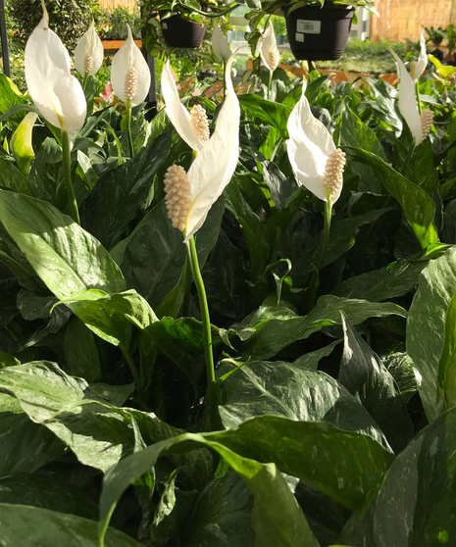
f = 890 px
* **camera-to-point at [439, 437] distance:** 77.3 cm
* **farther from camera (the green leaf @ [267, 478] vs the glossy green leaf @ [290, 396]):** the glossy green leaf
* **the flower stem @ [205, 333] depth estimate:** 89.0 cm
* **real distance the green leaf @ [267, 478] to the glossy green leaf @ [290, 396]:** 16.7 cm
* **range the point at [139, 388] to the flower stem @ [205, 333]:** 20.8 cm
* **farther target (the point at [139, 388], the point at [264, 432]):** the point at [139, 388]
* **the point at [166, 385] depth value:** 114.1 cm
